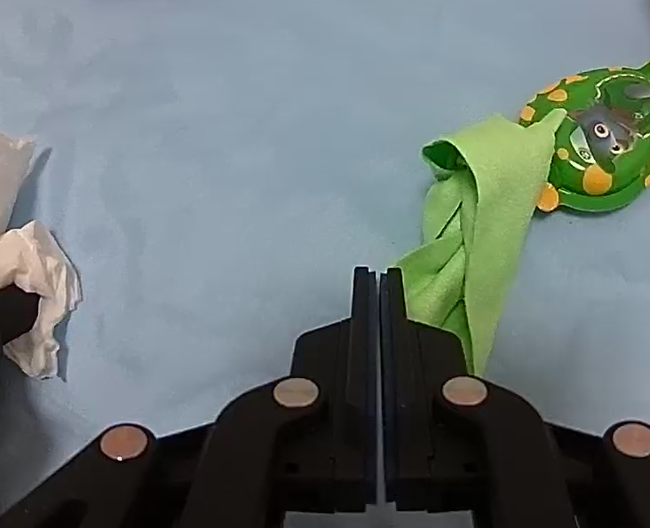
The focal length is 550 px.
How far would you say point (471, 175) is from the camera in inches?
5.36

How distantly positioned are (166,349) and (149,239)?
0.120 feet

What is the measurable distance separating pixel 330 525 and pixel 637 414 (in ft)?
0.289

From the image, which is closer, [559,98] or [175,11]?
[559,98]

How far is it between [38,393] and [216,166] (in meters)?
0.099

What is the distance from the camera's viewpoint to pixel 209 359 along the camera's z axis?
0.514ft

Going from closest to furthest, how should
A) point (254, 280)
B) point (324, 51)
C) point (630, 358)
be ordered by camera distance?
1. point (630, 358)
2. point (254, 280)
3. point (324, 51)

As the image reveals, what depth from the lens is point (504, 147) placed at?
13.1 cm

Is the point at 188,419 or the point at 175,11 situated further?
the point at 175,11

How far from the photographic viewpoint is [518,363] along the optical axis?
0.143 metres

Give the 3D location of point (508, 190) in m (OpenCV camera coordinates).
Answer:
(0.046, -0.018, 0.131)

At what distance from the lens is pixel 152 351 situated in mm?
160

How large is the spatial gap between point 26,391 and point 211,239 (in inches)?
3.37

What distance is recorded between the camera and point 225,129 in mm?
179

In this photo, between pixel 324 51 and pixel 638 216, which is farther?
pixel 324 51

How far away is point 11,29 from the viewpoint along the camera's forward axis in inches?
8.64

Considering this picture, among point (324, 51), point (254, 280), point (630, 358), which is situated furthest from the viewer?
point (324, 51)

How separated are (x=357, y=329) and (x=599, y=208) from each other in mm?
91

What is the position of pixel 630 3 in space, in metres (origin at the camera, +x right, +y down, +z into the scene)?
(0.117, -0.095, 0.167)

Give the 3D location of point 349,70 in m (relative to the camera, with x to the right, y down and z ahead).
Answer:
(0.008, -0.066, 0.179)

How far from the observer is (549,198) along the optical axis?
5.86 inches

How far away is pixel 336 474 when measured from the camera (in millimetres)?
74

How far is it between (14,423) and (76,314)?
0.154 feet
